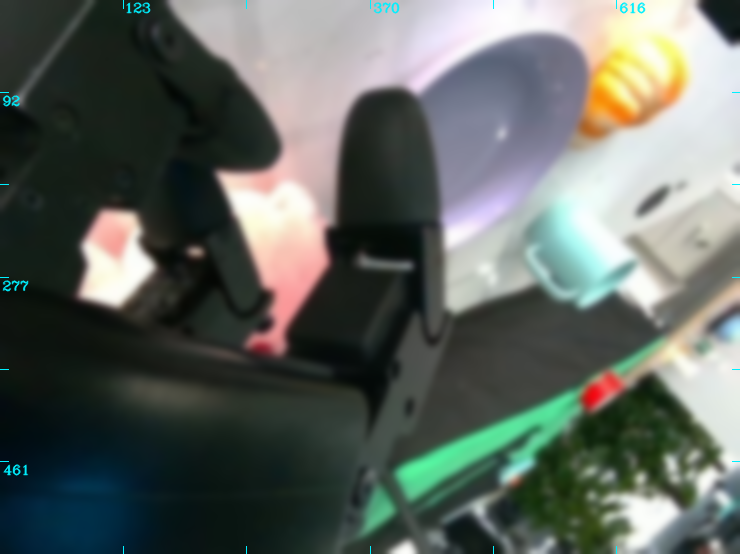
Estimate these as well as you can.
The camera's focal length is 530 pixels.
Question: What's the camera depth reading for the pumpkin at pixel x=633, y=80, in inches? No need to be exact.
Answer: 14 in

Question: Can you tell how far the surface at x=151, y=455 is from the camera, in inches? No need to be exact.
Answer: 2 in

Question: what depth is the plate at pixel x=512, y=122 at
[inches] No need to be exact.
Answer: 15 in

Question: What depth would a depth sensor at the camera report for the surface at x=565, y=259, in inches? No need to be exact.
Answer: 20 in

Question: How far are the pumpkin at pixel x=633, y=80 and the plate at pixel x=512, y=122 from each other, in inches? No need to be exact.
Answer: 4 in

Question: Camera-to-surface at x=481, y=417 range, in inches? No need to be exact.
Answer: 36 in

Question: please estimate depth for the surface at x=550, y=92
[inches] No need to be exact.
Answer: 14 in

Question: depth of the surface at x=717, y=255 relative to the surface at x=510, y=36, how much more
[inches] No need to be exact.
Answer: 59 in

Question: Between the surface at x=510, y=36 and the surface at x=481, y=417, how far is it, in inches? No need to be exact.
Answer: 30 in

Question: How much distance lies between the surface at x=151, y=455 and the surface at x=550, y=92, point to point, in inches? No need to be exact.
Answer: 14 in

